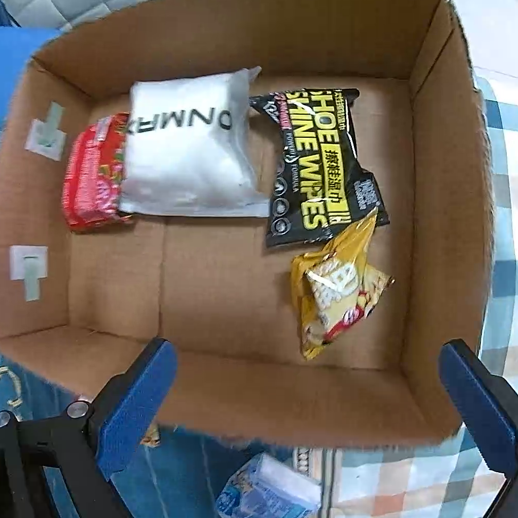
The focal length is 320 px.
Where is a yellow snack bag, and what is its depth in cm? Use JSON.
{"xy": [340, 292], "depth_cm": 20.7}
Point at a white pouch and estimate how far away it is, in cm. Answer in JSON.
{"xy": [186, 154], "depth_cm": 23.2}
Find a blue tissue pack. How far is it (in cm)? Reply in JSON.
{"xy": [268, 503], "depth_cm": 23.4}
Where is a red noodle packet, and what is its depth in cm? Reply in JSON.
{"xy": [91, 174], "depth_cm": 24.6}
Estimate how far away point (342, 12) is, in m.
0.198
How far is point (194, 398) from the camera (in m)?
0.190
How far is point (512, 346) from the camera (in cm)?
25.5
